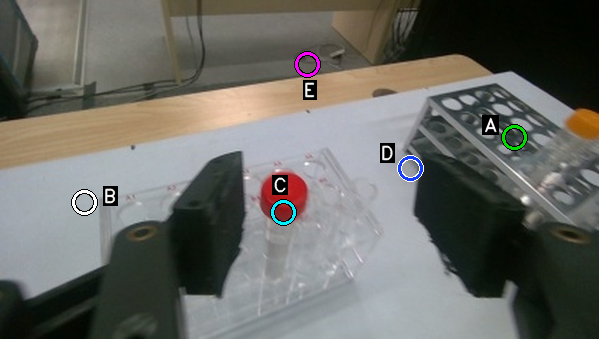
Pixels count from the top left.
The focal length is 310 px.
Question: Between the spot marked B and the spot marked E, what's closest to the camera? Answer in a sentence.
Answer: The spot marked B is nearer the lens.

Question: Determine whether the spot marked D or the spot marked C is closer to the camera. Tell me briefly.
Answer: The spot marked C, it seems.

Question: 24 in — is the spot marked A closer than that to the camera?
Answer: Yes

